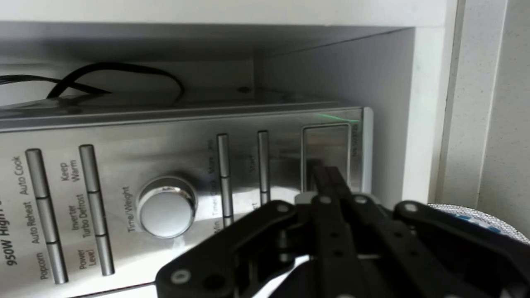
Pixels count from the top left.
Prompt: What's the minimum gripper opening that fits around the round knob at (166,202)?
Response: About 0.026 metres

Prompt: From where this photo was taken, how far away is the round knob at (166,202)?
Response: About 0.141 metres

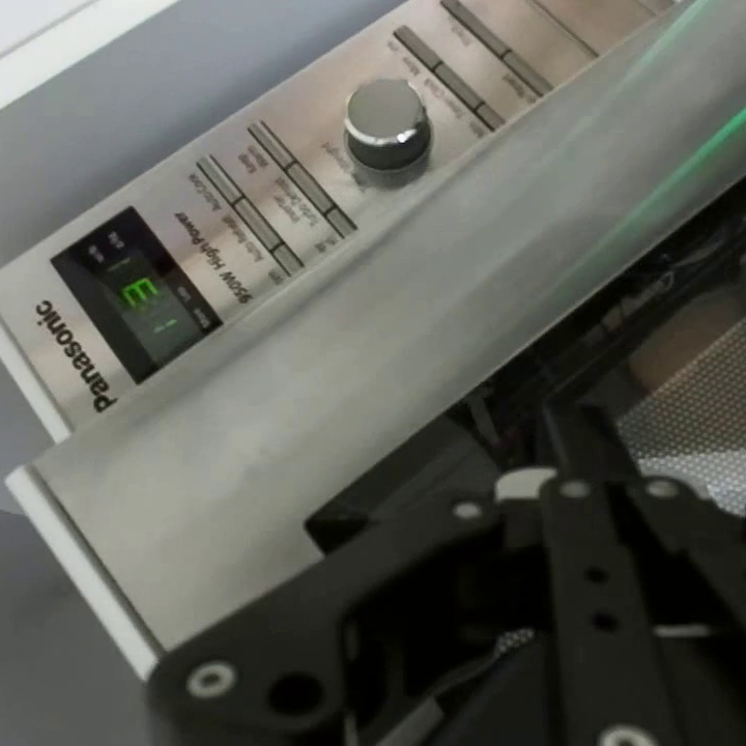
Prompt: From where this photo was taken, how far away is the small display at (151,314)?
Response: About 0.243 metres

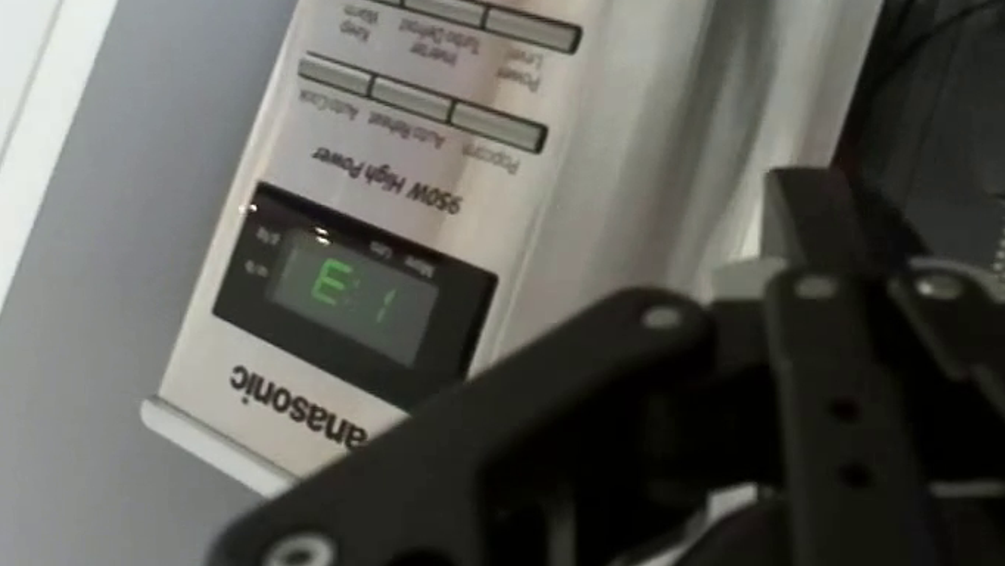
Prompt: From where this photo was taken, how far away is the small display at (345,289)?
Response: About 0.232 metres

